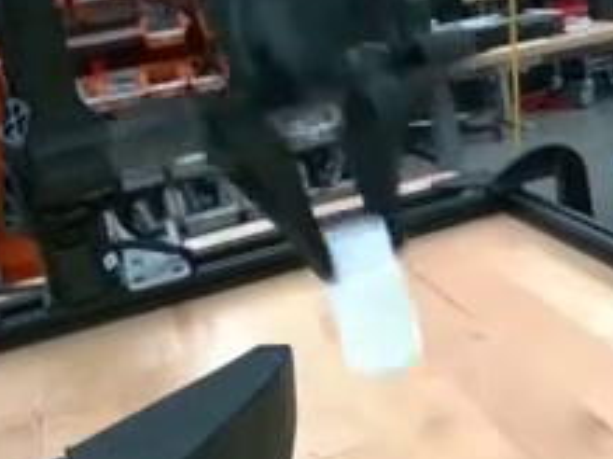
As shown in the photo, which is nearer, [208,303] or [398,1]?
[398,1]

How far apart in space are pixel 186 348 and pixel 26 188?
0.173m

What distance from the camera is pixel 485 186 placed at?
81.3cm

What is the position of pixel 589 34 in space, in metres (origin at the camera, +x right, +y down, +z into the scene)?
(0.786, -0.543, 2.435)

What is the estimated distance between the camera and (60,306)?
752mm

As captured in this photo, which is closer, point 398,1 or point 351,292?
point 398,1

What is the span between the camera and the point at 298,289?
72.6 centimetres

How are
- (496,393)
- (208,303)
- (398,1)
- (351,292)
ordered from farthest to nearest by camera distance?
(208,303) > (496,393) > (351,292) > (398,1)

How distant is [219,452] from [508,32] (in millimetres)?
2483

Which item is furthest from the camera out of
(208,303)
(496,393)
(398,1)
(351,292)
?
(208,303)

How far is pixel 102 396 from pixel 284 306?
150 millimetres

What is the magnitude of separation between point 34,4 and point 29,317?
237 mm

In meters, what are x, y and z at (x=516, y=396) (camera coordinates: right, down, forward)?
(0.116, 0.092, 0.488)

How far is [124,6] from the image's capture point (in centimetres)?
226.3

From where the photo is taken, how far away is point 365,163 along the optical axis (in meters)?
0.446

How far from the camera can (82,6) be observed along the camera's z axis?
7.345 feet

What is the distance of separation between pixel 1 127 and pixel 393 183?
386 millimetres

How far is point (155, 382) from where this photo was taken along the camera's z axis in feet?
2.018

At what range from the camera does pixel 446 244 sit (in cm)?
75.3

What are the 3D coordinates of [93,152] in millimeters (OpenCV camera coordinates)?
(-157, -59, 724)

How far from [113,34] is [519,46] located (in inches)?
40.59

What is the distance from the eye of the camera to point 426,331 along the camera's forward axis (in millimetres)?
596
